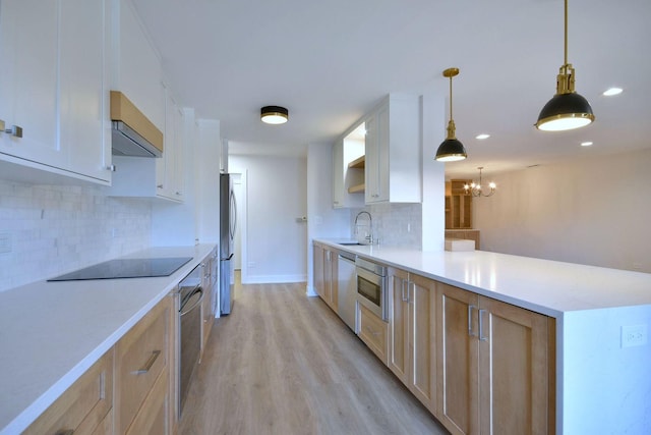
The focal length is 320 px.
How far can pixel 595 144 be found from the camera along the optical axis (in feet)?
16.5

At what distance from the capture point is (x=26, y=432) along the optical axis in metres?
0.54

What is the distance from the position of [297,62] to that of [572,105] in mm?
1736

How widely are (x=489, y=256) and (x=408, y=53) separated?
165cm

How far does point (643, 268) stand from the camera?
17.7 ft

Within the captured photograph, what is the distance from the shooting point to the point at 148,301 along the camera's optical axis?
1194mm

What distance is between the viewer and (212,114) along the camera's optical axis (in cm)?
355

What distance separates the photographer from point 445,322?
1693 millimetres

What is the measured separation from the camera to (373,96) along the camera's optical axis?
2992mm

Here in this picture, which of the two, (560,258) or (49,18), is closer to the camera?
(49,18)

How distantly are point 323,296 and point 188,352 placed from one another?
8.43 feet

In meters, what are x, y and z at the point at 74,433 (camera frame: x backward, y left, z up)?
(-0.69, 0.55, -0.47)

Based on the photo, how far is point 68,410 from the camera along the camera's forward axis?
2.22 feet

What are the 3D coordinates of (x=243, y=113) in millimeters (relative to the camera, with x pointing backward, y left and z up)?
(-3504, 909, 1152)

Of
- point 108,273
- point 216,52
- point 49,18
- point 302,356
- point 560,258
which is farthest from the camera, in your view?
point 560,258

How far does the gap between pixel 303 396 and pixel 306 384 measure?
16cm

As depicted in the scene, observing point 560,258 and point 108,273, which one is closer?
point 108,273

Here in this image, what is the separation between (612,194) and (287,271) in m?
6.24

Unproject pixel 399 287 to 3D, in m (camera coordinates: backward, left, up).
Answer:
(-2.22, -0.52, -0.49)

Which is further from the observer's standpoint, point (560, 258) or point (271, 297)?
point (560, 258)

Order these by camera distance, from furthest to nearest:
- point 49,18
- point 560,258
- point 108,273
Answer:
point 560,258 → point 108,273 → point 49,18

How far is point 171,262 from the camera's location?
84.7 inches

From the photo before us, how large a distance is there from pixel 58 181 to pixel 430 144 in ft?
9.18
